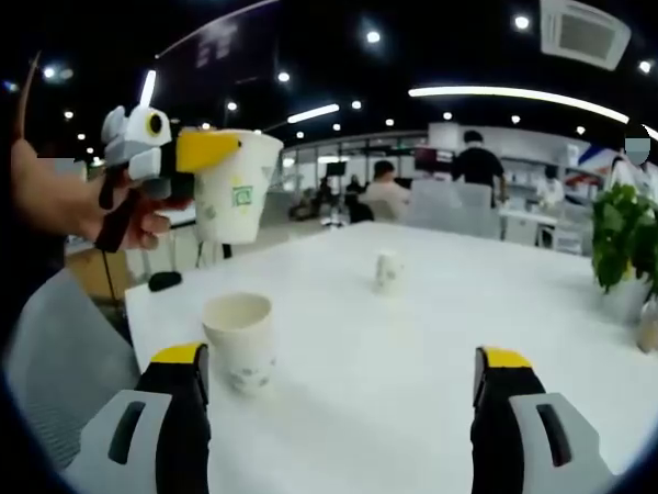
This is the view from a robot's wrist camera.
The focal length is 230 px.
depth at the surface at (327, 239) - 906 mm
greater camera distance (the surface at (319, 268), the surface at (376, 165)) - the surface at (376, 165)
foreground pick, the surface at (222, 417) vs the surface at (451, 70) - the surface at (222, 417)
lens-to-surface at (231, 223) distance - 163 mm
